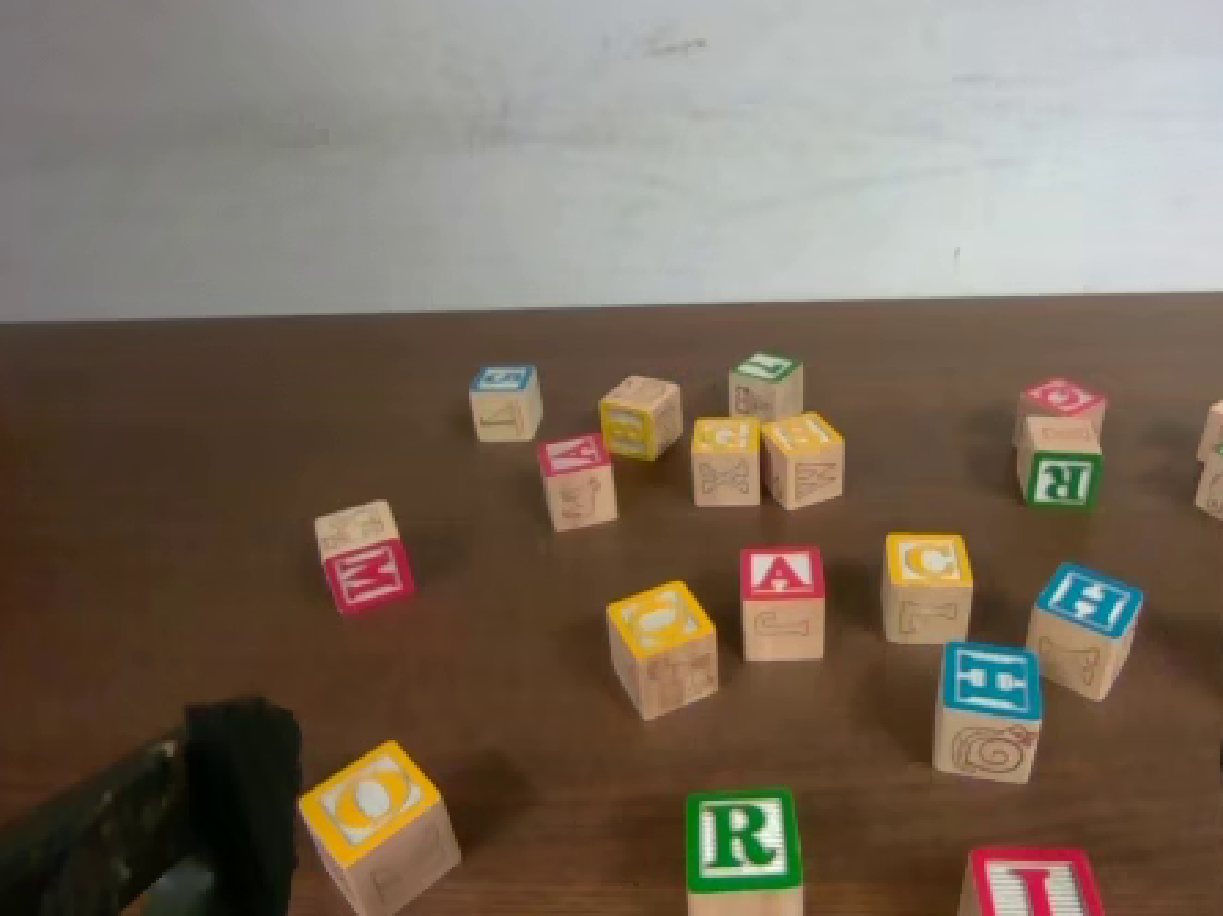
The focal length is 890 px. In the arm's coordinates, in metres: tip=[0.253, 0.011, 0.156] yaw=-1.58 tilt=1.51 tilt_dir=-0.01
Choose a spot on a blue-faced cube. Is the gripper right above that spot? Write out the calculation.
Blue-faced cube: pixel (1090, 604)
Going straight down, the gripper lands: below the picture
Gap right in the picture: about 0.120 m
Gap up in the picture: about 0.171 m
Picture right, in the arm's axes = (cos(yaw), sin(yaw)) = (cos(-1.58), sin(-1.58)) = (-0.009, -1.000)
Picture up, in the arm's axes = (-sin(yaw), cos(yaw)) = (1.000, -0.009)
Move = gap right * picture right + gap up * picture up = 0.120 * (-0.009, -1.000) + 0.171 * (1.000, -0.009) = (0.170, -0.122) m
Goal = tip + move = (0.253, 0.011) + (0.170, -0.122) = (0.423, -0.111) m
Distance to move = sqrt(0.170^2 + (-0.122)^2) = 0.209 m
Lined up (within 0.02 m)? 0.209 >= 0.02, so no
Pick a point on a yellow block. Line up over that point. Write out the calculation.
Yellow block: pixel (368, 802)
Going straight down, the gripper lands: below the picture
Gap right in the picture: about -0.106 m
Gap up in the picture: about 0.097 m
Picture right, in the arm's axes = (cos(yaw), sin(yaw)) = (cos(-1.58), sin(-1.58)) = (-0.009, -1.000)
Picture up, in the arm's axes = (-sin(yaw), cos(yaw)) = (1.000, -0.009)
Move = gap right * picture right + gap up * picture up = -0.106 * (-0.009, -1.000) + 0.097 * (1.000, -0.009) = (0.098, 0.105) m
Goal = tip + move = (0.253, 0.011) + (0.098, 0.105) = (0.351, 0.116) m
Distance to move = sqrt(0.098^2 + 0.105^2) = 0.144 m
Lined up to begin with (within 0.02 m)? 0.144 >= 0.02, so no
